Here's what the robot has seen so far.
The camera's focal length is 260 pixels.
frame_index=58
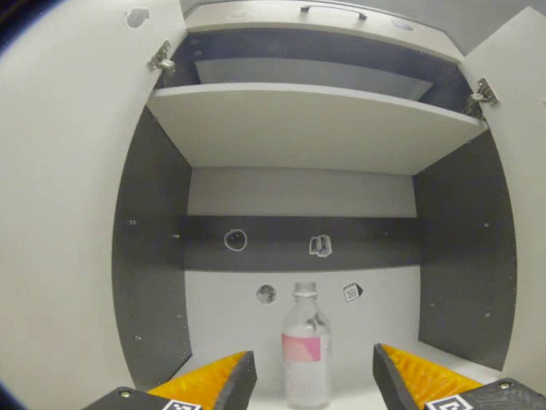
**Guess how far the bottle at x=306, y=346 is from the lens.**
237mm

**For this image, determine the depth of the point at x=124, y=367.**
193mm

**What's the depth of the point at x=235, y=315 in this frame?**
468mm

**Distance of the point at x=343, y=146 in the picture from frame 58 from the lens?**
446mm

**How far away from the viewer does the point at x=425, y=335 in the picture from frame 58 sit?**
418mm

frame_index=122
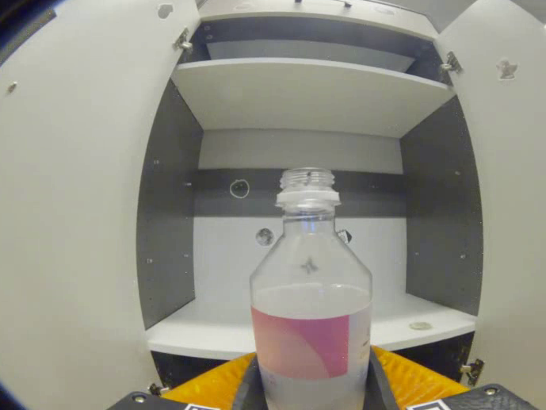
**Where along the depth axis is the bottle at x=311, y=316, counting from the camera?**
88mm

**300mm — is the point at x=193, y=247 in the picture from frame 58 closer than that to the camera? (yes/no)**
no

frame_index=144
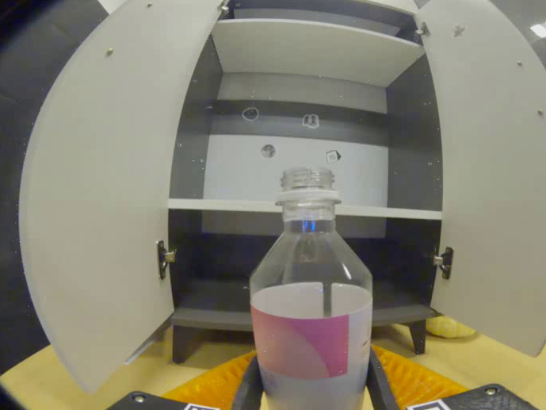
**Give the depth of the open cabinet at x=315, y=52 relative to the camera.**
516mm

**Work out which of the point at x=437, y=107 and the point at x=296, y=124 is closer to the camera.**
the point at x=437, y=107

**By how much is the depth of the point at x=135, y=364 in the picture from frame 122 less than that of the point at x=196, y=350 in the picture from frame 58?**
221mm

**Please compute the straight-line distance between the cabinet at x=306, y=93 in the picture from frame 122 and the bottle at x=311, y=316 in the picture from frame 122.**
429mm

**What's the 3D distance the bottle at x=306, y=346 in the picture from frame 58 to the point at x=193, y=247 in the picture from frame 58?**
342mm

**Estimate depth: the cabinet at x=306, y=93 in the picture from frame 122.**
413mm

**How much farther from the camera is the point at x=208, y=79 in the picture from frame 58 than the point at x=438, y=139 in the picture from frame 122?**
81mm

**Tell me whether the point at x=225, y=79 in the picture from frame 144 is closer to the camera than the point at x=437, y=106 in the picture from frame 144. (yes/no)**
no

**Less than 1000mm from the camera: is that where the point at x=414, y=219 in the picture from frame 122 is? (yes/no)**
yes

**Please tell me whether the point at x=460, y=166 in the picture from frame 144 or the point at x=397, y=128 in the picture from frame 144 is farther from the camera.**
the point at x=397, y=128 in the picture from frame 144

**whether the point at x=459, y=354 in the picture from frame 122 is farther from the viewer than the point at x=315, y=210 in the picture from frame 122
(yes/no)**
yes

